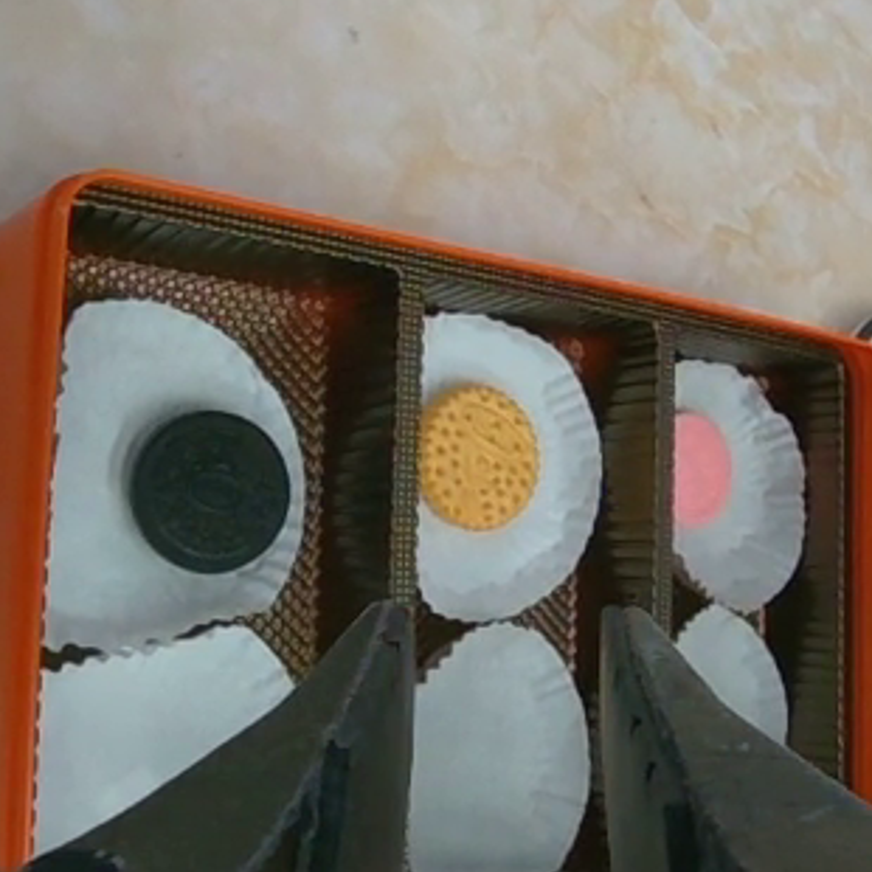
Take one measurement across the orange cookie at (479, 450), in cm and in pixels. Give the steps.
Actual size ≈ 4.7 cm
Opposite edges: (479, 386), (479, 530)
Size in pixels = 530 − 386 = 144 px
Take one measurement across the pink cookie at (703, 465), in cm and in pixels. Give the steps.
Actual size ≈ 4.1 cm
Opposite edges: (702, 525), (705, 418)
Size in pixels = √((705 − 702)² + (525 − 418)²) = 107 px
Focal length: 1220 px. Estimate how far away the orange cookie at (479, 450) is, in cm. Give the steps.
Distance = focal length × actual size ÷ size in pixels = 1220 × 4.7 ÷ 144 = 39.8 cm
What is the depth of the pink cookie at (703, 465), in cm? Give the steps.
Distance = focal length × actual size ÷ size in pixels = 1220 × 4.1 ÷ 107 = 46.7 cm
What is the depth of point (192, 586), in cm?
34.6
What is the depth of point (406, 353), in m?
0.356
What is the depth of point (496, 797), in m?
0.399
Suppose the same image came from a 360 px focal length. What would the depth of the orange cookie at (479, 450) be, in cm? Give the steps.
Distance = focal length × actual size ÷ size in pixels = 360 × 4.7 ÷ 144 = 11.8 cm
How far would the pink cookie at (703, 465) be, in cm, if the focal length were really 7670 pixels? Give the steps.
Distance = focal length × actual size ÷ size in pixels = 7670 × 4.1 ÷ 107 = 293.9 cm
